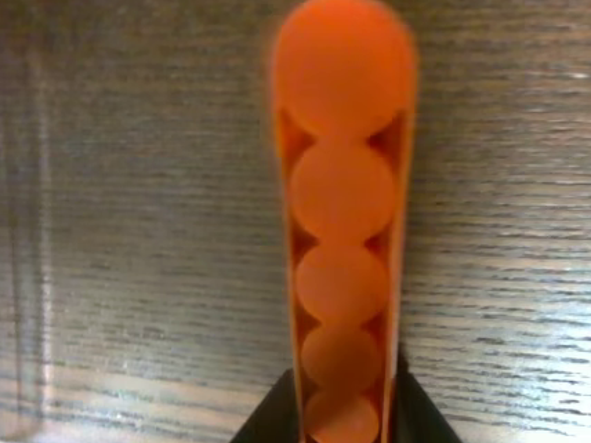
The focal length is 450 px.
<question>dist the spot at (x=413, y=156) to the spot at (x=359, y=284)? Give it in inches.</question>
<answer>1.0 in</answer>
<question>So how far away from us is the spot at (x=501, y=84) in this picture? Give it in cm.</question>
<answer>7.4 cm</answer>
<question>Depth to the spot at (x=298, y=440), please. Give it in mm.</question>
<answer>81 mm</answer>
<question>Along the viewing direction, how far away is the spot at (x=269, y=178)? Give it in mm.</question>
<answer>89 mm</answer>
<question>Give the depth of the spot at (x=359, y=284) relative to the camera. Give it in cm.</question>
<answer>7.6 cm</answer>
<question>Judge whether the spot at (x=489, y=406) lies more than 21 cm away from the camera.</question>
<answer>no</answer>
